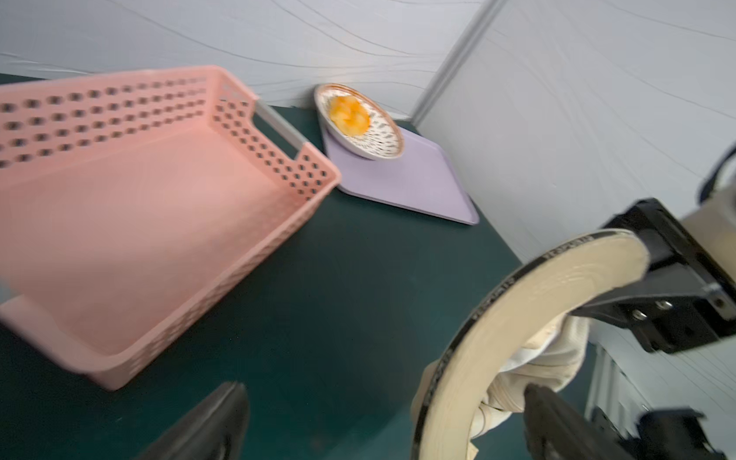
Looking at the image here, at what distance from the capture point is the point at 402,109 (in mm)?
801

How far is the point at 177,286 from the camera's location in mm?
285

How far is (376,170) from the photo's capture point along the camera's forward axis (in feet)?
1.896

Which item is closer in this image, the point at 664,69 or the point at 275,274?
the point at 275,274

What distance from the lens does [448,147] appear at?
839mm

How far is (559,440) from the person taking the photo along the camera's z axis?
2.96 inches

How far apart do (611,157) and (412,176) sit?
413mm

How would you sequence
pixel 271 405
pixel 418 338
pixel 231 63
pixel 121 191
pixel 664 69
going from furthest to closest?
pixel 664 69 → pixel 231 63 → pixel 418 338 → pixel 121 191 → pixel 271 405

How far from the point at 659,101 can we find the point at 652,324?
0.568 metres

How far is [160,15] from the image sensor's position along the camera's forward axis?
37.9 centimetres

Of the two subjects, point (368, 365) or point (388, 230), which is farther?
point (388, 230)

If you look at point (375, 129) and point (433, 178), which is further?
point (433, 178)

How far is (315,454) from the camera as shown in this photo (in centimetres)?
26.4

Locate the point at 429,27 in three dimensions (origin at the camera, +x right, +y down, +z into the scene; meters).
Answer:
(0.135, -0.408, 0.635)

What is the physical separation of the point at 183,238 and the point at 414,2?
559 mm

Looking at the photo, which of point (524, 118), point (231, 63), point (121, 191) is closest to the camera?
point (121, 191)

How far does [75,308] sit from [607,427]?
2.399 ft

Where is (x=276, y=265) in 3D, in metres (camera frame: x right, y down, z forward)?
(-0.107, 0.039, 0.354)

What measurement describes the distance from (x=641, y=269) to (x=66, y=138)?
44.6 cm

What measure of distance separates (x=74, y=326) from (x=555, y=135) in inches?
32.22

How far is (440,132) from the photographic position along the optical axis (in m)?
0.849

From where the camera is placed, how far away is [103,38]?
36.6cm

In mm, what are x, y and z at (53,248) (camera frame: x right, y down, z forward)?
(-257, 14, 255)
